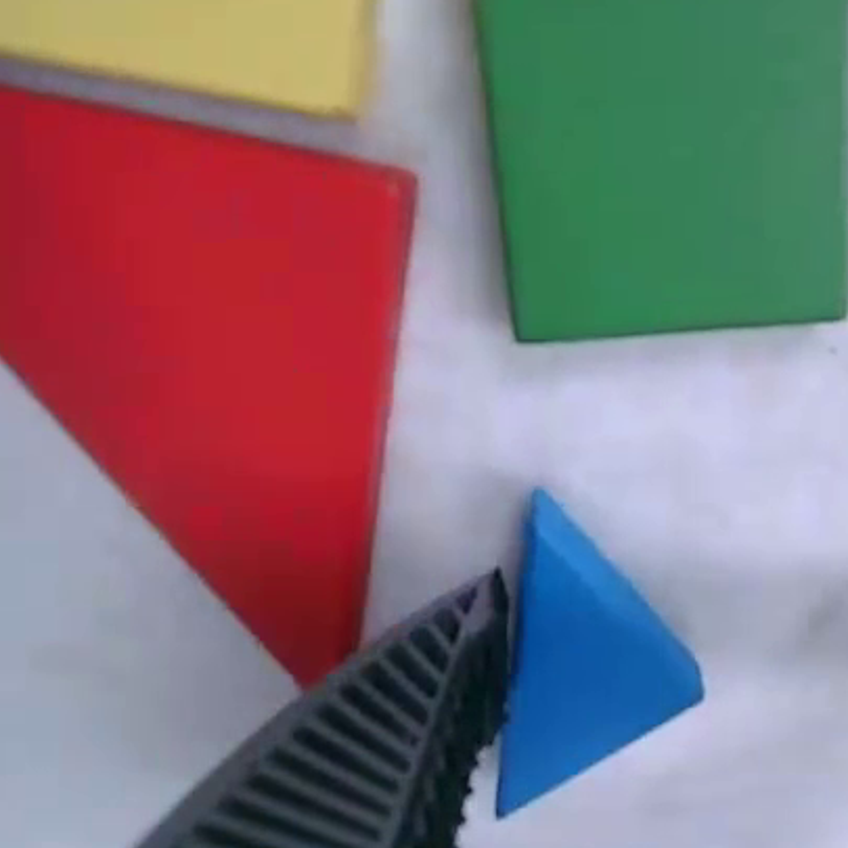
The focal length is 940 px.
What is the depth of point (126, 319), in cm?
10.3
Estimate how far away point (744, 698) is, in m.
0.13
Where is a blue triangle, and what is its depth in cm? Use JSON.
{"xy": [583, 658], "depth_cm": 11.5}
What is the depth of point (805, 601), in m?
0.12
